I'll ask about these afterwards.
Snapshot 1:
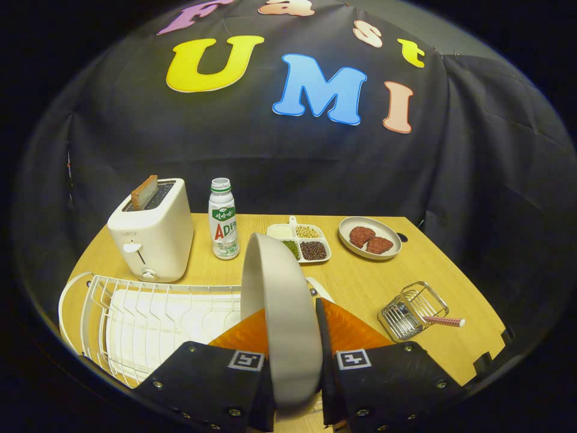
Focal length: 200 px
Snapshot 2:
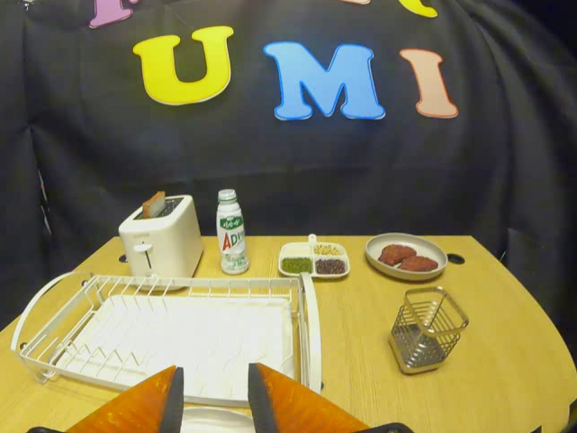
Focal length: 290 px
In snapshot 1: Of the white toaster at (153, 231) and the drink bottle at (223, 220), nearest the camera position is the white toaster.
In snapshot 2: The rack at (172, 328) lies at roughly 39.9 centimetres from the camera.
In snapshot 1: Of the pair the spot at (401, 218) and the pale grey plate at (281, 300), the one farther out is the spot at (401, 218).
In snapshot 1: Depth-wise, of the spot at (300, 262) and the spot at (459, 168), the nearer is the spot at (300, 262).
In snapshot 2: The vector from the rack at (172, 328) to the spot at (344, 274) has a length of 34.2 centimetres.
